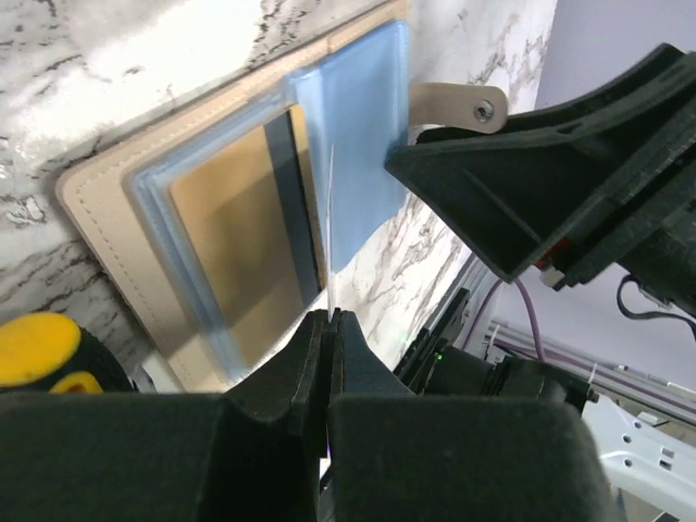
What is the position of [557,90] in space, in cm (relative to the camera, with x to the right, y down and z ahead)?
(24.4, -20.8, 50.2)

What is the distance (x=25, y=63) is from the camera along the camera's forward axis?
0.272 feet

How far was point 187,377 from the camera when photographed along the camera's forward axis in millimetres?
147

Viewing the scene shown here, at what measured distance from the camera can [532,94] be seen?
1.522 ft

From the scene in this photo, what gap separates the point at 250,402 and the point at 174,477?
4.2cm

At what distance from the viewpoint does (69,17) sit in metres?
0.09

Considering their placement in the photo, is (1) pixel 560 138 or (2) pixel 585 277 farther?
(2) pixel 585 277

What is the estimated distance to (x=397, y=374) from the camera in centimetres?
39.6

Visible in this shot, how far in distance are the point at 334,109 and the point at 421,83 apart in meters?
0.08

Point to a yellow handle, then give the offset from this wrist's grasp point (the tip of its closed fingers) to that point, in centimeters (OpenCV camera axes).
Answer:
(38, 348), offset (-5.7, -0.2, -6.4)

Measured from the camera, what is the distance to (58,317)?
92mm

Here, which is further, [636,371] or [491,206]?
[636,371]

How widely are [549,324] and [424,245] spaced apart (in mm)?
515

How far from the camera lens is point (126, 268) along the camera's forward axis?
0.11 meters

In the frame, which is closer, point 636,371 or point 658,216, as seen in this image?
point 658,216

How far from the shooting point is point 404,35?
6.99 inches

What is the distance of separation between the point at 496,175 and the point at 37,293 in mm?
166

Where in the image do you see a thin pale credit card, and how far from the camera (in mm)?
(330, 218), 178 mm

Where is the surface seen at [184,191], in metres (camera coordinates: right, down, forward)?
(-0.044, -0.020, 0.112)
